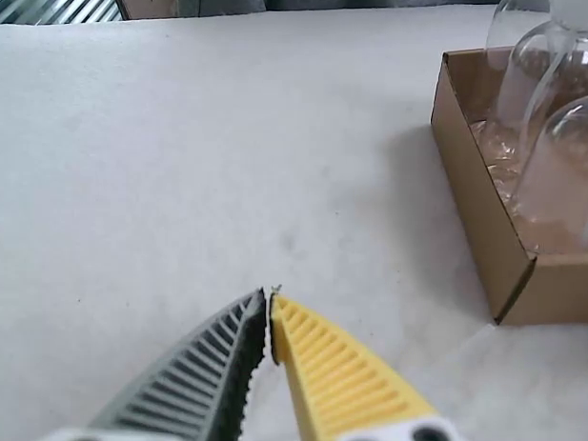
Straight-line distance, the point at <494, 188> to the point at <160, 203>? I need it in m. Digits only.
0.233
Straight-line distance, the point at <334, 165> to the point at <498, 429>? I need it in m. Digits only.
0.210
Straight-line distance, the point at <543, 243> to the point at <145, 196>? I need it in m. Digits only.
0.283
